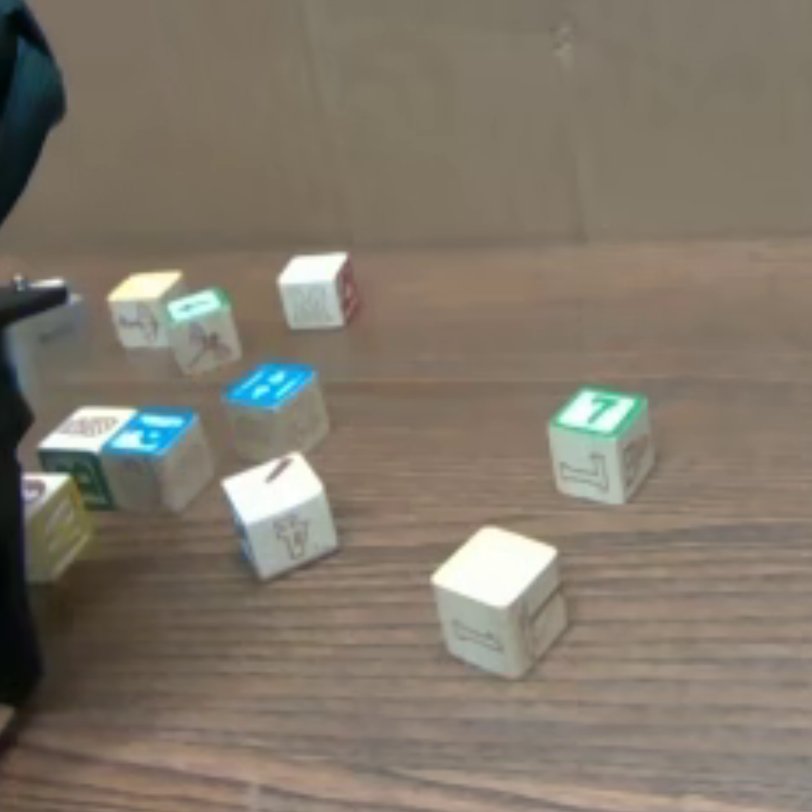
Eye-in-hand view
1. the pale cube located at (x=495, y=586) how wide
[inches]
Roughly 1.8 inches.
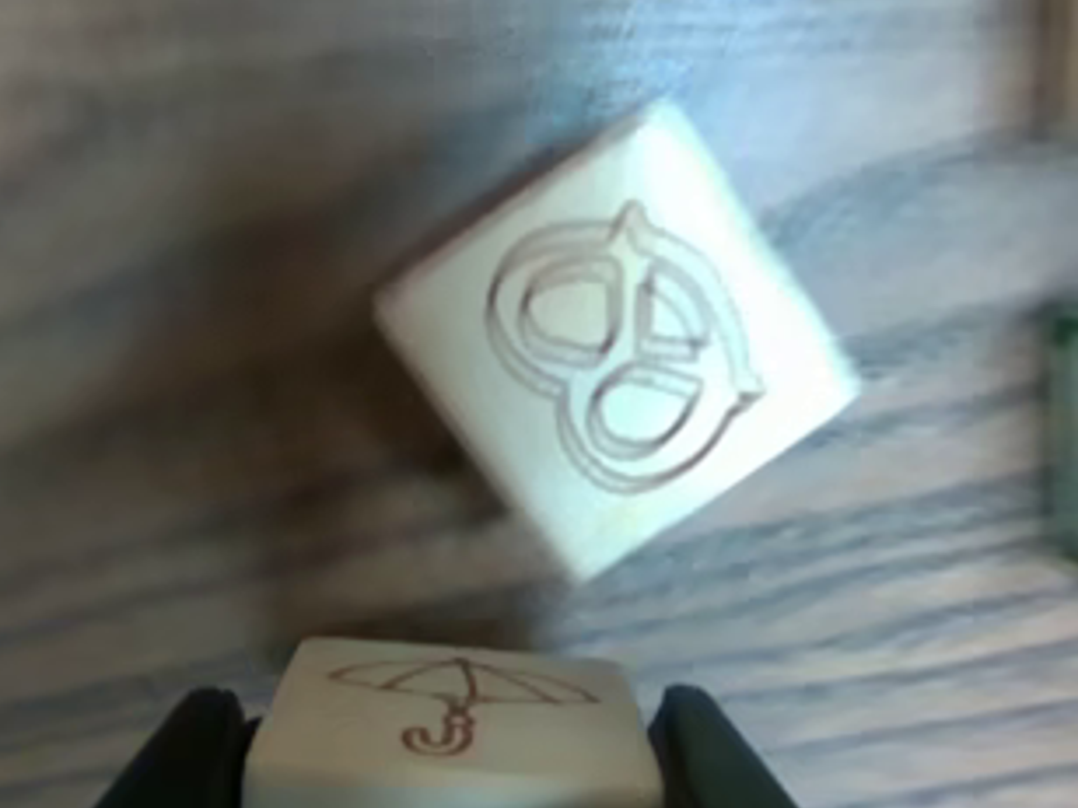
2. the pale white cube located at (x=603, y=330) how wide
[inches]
Roughly 1.2 inches.
